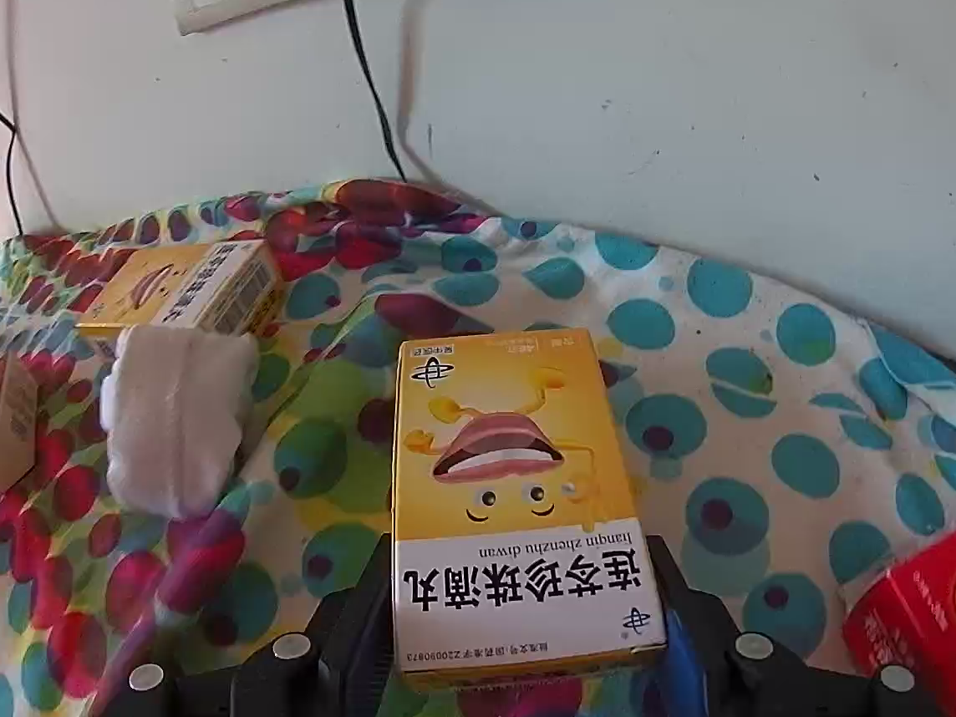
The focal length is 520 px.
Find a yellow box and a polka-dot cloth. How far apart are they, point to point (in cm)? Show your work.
Yellow box: at (519, 548), depth ≈ 9.8 cm
Polka-dot cloth: at (779, 442), depth ≈ 14.6 cm
Offset in the image plane ≈ 8.3 cm
Depth offset = 14.6 - 9.8 = 4.8 cm
Total distance = √(offset in the image plane² + depth offset²) = √(8.3² + 4.8²) = 9.6 cm
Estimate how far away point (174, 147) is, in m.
0.21
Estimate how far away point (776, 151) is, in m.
0.15
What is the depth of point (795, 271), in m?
0.18
